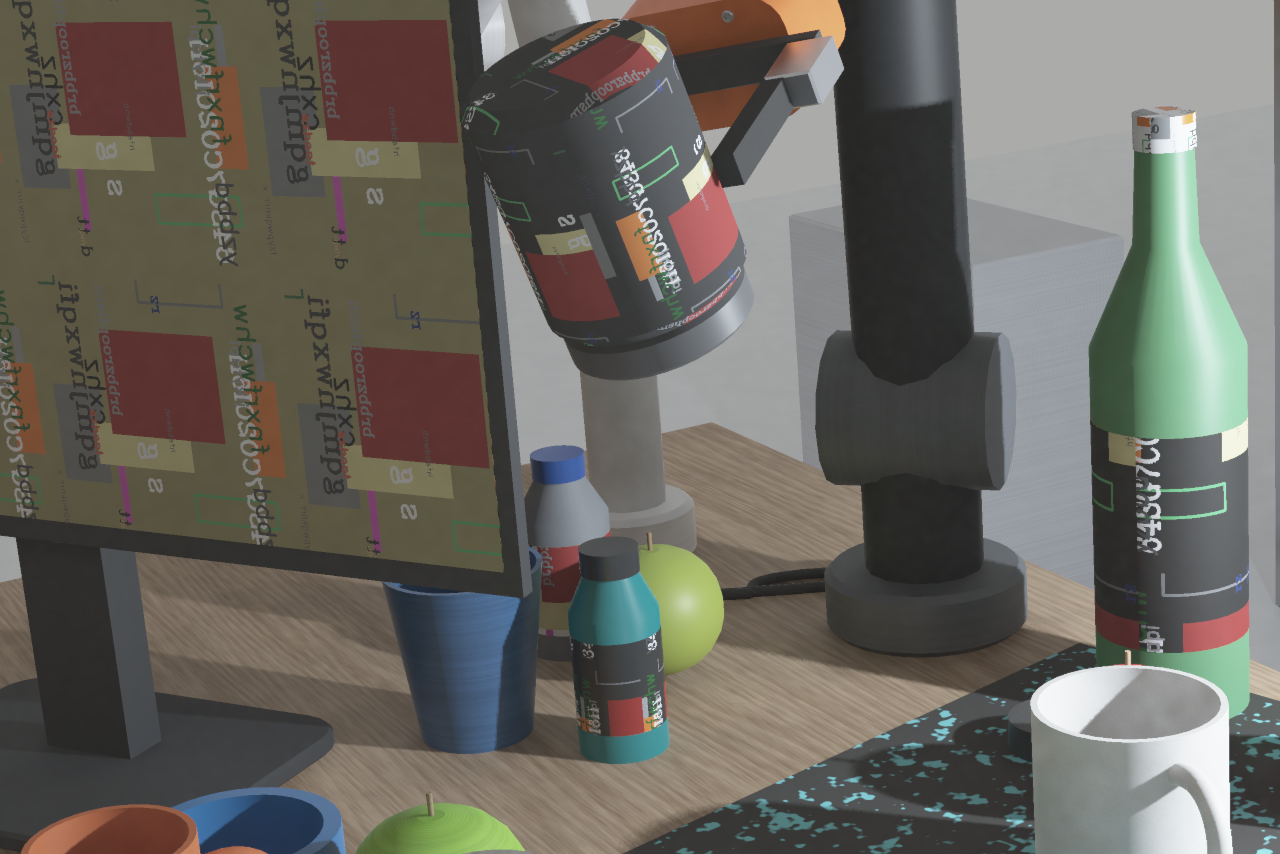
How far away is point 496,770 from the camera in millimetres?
1252

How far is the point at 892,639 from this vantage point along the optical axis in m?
1.35

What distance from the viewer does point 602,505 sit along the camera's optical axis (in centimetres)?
138.2

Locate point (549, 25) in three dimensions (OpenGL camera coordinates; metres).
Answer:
(-0.054, 0.240, -1.498)

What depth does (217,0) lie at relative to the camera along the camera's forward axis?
1100mm

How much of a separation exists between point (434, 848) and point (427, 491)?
178mm

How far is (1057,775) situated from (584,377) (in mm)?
531

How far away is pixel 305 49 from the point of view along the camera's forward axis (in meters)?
1.08

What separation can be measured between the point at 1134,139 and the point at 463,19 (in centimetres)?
34.4

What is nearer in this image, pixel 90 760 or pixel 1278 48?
pixel 90 760

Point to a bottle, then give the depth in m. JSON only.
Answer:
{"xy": [1170, 436], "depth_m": 1.196}

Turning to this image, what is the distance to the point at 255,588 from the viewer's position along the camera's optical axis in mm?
1540

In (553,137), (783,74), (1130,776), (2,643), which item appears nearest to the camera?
(553,137)

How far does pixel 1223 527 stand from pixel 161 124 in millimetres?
540

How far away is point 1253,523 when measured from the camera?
371.1 centimetres

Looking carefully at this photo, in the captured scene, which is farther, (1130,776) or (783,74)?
(1130,776)

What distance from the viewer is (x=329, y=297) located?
43.99 inches

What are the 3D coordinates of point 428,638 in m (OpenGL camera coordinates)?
(-0.106, -0.106, -1.251)

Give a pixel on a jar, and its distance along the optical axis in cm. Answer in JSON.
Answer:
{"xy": [611, 198], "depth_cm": 86.6}
